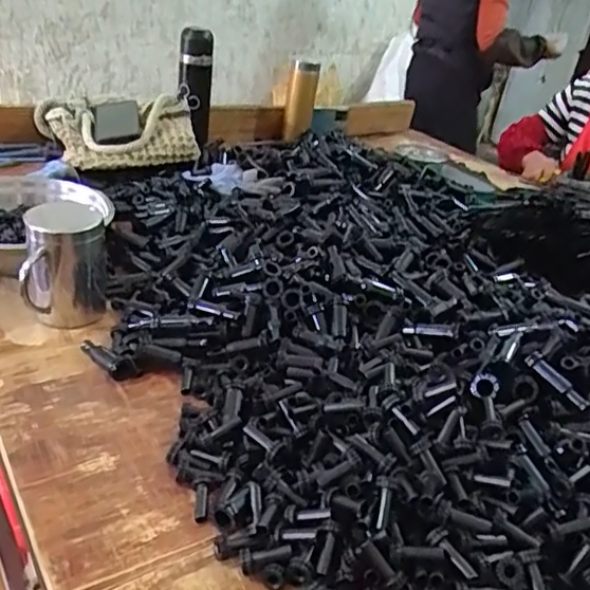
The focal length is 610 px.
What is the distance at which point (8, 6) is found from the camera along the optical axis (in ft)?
7.376

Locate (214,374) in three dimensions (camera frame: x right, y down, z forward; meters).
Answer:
(-0.082, 0.081, 0.617)

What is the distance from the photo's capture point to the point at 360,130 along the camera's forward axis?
1.443 m

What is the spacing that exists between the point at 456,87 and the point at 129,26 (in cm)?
134.7

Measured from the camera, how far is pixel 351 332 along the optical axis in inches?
24.55

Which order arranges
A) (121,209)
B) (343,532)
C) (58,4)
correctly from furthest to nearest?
(58,4) → (121,209) → (343,532)

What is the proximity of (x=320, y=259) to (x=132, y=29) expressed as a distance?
7.235 feet

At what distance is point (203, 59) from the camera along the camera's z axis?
112.5 cm

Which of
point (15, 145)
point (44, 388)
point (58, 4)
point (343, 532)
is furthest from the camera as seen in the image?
point (58, 4)

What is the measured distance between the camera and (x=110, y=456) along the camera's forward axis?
51.9 cm

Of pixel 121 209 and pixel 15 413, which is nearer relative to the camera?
pixel 15 413

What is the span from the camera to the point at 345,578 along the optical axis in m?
0.428

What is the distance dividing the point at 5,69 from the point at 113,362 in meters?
1.956

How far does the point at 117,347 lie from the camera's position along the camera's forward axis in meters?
0.619

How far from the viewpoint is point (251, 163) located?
982 mm

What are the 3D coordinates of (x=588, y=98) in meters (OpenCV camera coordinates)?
(0.711, -0.475, 1.471)

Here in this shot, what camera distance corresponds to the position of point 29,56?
94.49 inches

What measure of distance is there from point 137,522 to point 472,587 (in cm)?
24.9

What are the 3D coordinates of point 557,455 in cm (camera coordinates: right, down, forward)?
(22.1, 13.5, 51.0)

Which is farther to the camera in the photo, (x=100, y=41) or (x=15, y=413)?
(x=100, y=41)

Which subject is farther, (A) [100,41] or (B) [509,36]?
(A) [100,41]

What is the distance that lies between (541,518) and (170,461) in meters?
0.297

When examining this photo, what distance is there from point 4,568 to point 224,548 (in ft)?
2.363
